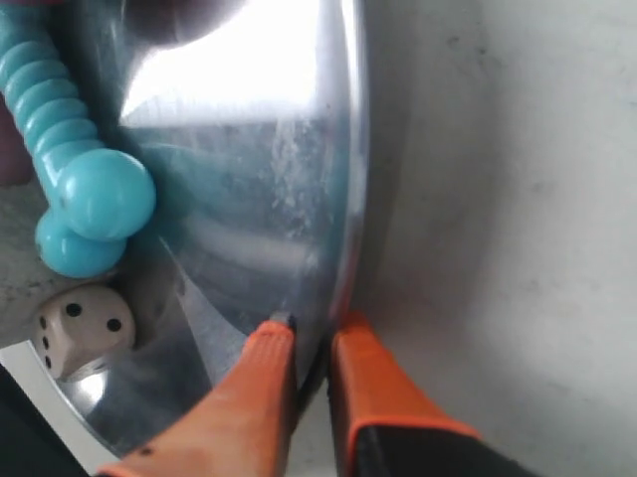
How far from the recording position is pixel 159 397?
0.181 metres

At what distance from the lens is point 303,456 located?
155 mm

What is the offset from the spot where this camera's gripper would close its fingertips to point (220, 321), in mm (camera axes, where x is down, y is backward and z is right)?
(1, -37, -30)

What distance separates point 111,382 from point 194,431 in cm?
15.0

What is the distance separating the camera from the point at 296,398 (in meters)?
0.119

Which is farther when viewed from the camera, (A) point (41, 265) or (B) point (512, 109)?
(A) point (41, 265)

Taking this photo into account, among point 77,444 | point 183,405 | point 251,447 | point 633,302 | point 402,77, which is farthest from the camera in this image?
point 77,444

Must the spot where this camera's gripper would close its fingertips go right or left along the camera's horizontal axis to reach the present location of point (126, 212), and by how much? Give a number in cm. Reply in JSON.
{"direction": "left", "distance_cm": 5.9}

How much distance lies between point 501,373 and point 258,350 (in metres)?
0.057

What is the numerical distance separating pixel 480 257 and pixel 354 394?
0.047 m

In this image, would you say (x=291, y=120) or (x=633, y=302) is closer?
(x=633, y=302)

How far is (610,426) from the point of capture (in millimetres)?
100

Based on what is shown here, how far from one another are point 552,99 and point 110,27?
14.3 centimetres

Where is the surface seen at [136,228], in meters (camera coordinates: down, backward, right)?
(0.003, -0.162, -0.059)

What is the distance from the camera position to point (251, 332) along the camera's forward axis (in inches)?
5.78

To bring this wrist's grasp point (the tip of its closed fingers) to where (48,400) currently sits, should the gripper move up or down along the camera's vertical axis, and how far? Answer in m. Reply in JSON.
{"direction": "down", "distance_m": 0.064}

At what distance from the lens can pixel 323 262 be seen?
12.5 centimetres

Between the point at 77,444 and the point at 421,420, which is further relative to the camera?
the point at 77,444

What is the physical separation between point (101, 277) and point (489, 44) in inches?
6.36

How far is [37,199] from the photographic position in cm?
19.2

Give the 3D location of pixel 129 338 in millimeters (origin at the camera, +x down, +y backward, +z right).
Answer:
(46, -188, -71)

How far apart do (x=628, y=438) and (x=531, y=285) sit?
0.113 feet

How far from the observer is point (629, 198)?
0.092 meters

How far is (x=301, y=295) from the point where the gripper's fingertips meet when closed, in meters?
0.016

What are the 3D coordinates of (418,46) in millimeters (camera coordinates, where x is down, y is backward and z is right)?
(-39, -112, 23)

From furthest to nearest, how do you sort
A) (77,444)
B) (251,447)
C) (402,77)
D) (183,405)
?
(77,444)
(183,405)
(402,77)
(251,447)

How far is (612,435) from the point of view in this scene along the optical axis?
10.0 centimetres
